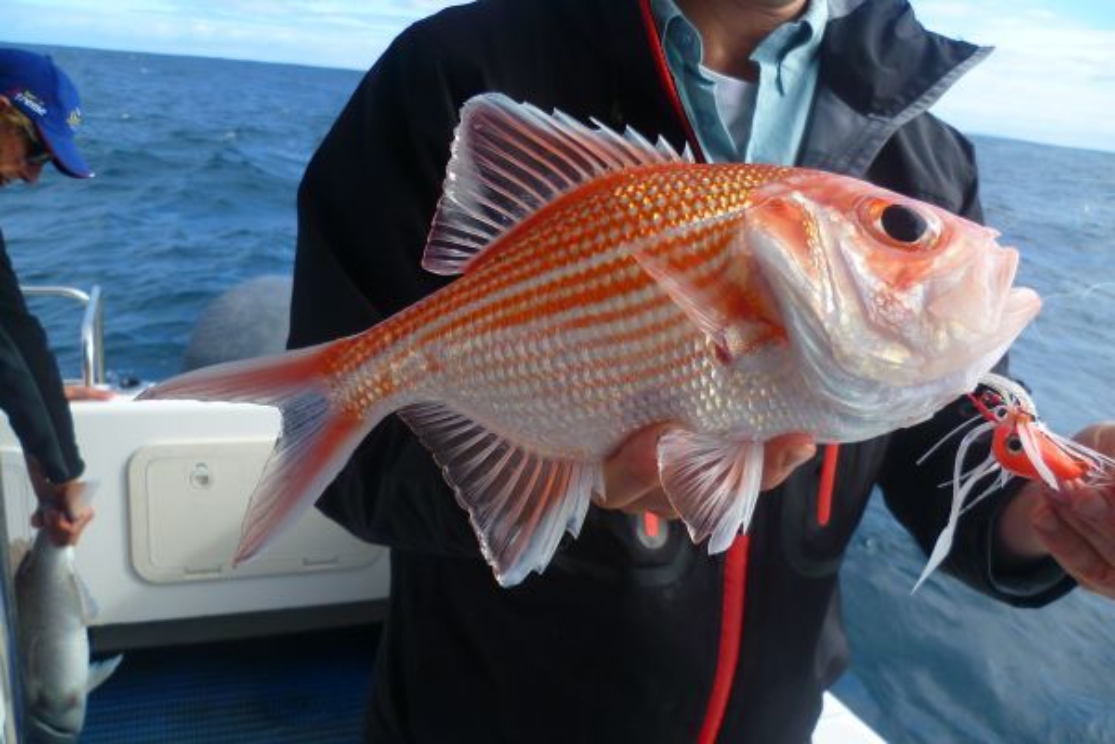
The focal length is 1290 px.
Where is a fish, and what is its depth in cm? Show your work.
Pixel: (630, 332)
Edge pixels: (140, 398), (1017, 265)
Size in the image = sqrt((1017 - 140)**2 + (398 - 265)**2) = 887 px
True size ~ 44.0 cm
Distance = focal length * true size / size in the image = 1290 * 44.0 / 887 = 64.0 cm
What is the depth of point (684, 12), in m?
0.838
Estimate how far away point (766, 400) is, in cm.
62.3
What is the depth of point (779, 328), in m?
0.612
